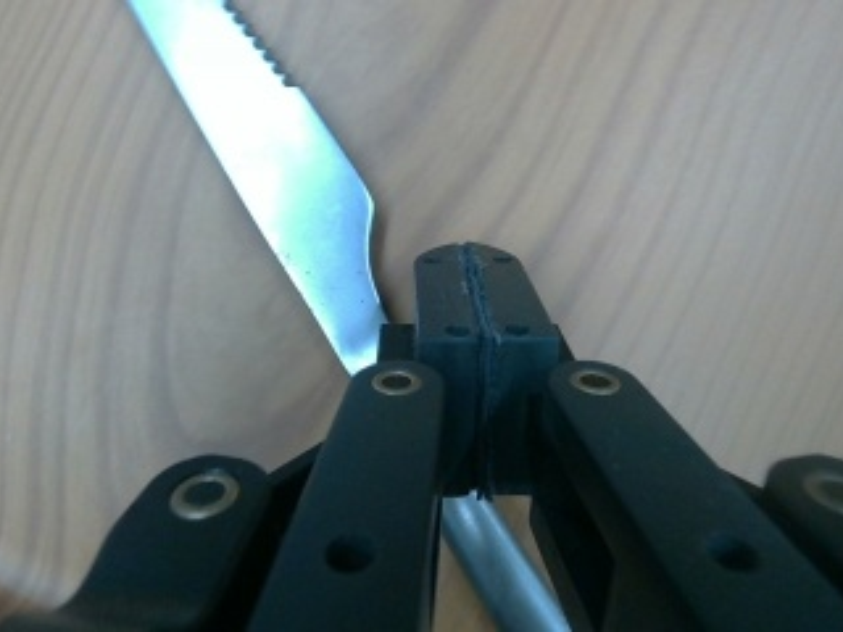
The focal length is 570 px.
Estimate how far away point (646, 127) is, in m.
0.109
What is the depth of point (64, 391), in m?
0.114
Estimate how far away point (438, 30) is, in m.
0.110
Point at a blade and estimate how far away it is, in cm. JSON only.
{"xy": [291, 172], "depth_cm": 11.1}
